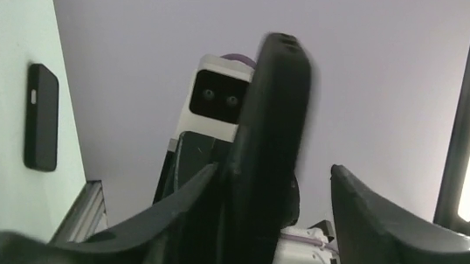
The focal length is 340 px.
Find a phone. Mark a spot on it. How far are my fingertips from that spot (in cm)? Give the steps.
Where the fingertips would meet: pixel (275, 171), depth: about 14.9 cm
Phone: pixel (43, 86), depth: about 48.6 cm
Forward = object depth - fingertip depth = 48.6 - 14.9 = 33.7 cm
Right of the fingertips: about -33.9 cm
Down from the fingertips: about -8.1 cm
Total distance = sqrt(forward^2 + right^2 + down^2) = sqrt(33.7^2 + (-33.9)^2 + (-8.1)^2) = 48.5 cm
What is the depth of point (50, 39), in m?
0.548
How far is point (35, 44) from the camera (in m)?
0.495
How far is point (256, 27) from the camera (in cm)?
74.0
